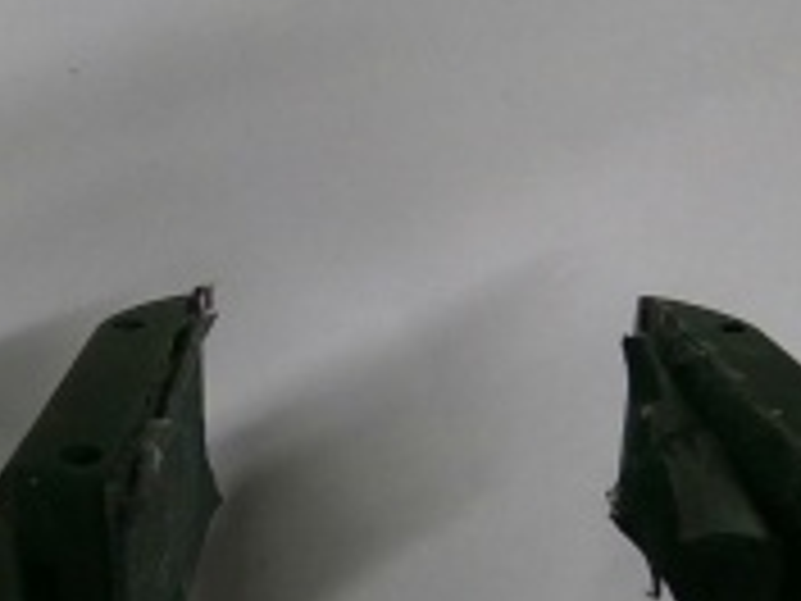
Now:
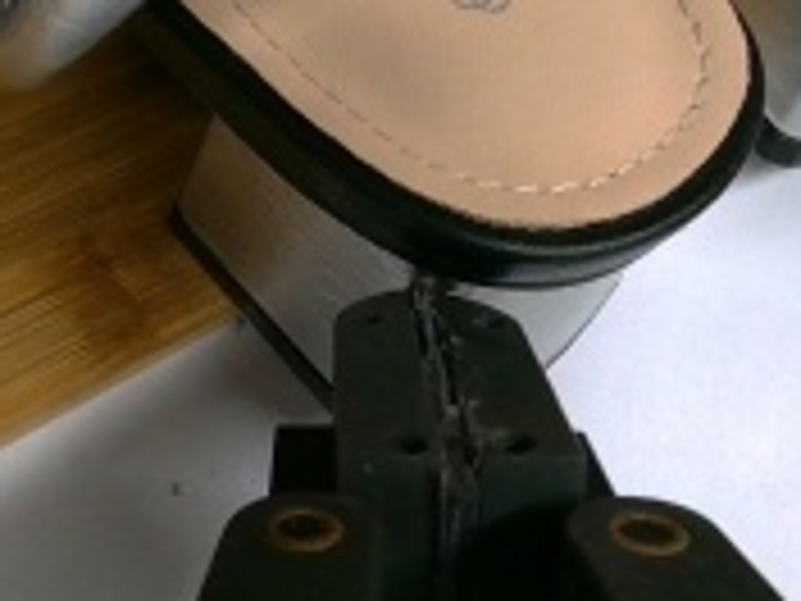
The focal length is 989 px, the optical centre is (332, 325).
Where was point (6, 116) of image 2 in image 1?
out of view
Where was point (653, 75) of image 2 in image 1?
out of view
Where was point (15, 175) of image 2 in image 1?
out of view
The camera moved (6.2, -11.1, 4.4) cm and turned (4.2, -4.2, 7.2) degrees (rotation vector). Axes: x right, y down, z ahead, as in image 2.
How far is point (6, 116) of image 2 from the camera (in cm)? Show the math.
Same point in image 1: out of view, so can't triangulate
Depth ≈ 14.8 cm
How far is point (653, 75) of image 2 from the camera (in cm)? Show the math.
Same point in image 1: out of view, so can't triangulate
Depth ≈ 9.8 cm
